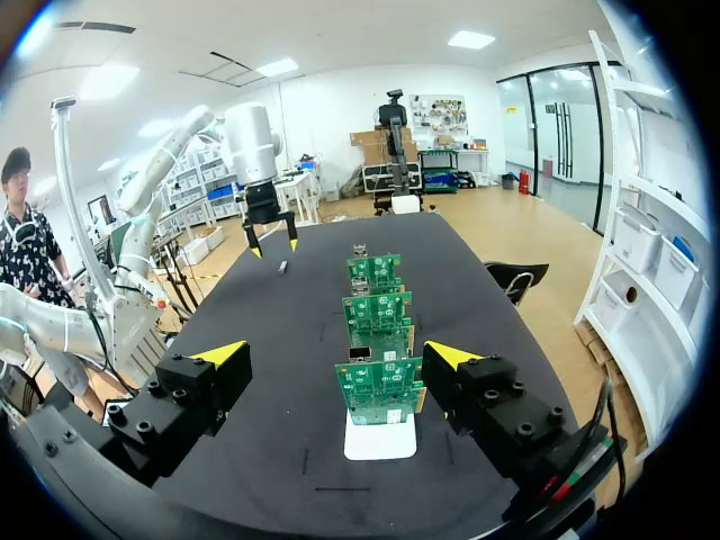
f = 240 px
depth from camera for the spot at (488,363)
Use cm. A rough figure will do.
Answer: The spot at (488,363) appears at a camera distance of 7 cm.
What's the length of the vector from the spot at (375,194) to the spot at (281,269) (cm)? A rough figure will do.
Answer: The spot at (281,269) lies at a distance from the spot at (375,194) of about 337 cm.
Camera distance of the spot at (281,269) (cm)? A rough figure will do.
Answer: The range from the camera to the spot at (281,269) is 59 cm.
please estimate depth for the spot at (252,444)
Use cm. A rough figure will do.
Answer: From the viewpoint of this photo, the spot at (252,444) is 21 cm away.
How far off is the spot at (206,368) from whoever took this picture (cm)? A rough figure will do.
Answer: From where the picture was taken, the spot at (206,368) is about 6 cm away.
